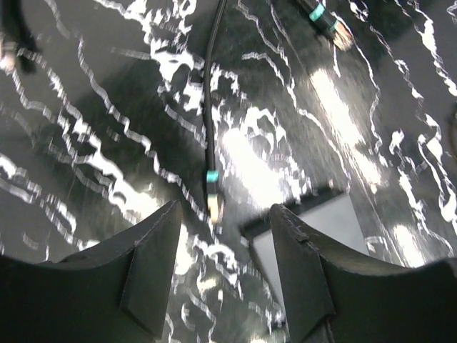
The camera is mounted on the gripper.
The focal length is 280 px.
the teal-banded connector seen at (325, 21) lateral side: right
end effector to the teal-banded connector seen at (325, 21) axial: 175 mm
